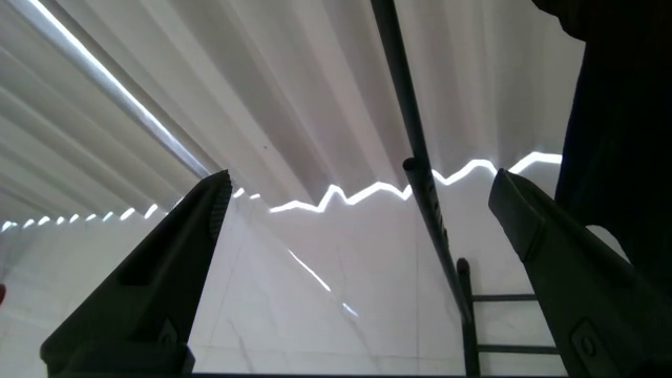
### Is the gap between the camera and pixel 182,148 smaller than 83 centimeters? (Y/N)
N

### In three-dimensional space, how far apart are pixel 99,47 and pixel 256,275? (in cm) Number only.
93.6

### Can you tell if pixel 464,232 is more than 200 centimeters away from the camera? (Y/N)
N

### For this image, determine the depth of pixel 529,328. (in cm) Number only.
96.6

